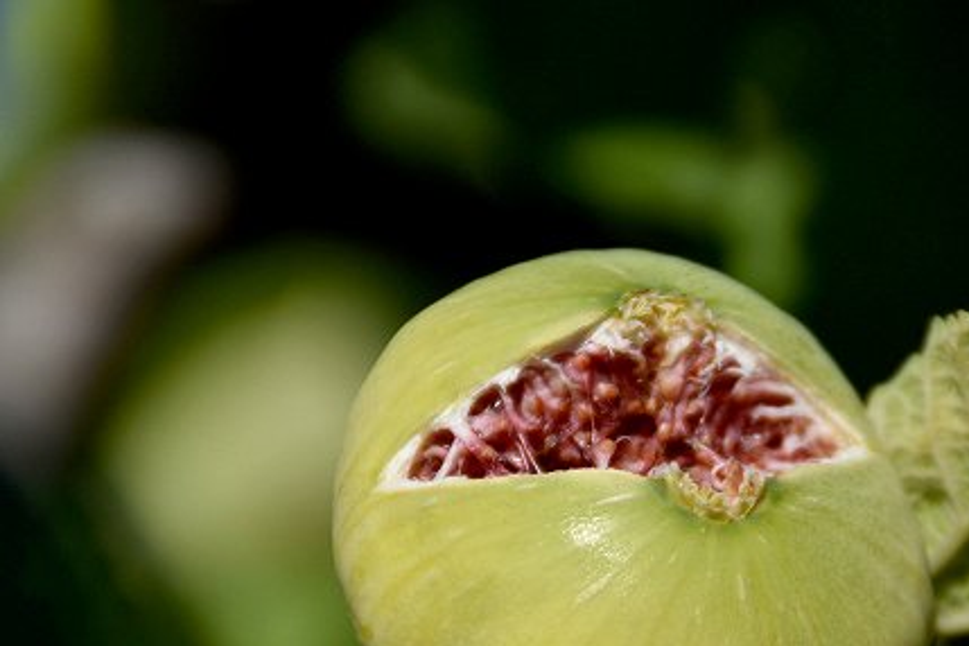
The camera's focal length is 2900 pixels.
Judging by eye, the crack in fig at (635, 409) is twenty-two centimetres from the camera.
Relative to the camera, the fig at (633, 559) sits at a depth of twenty centimetres.
The depth at the point at (405, 574) is twenty centimetres.
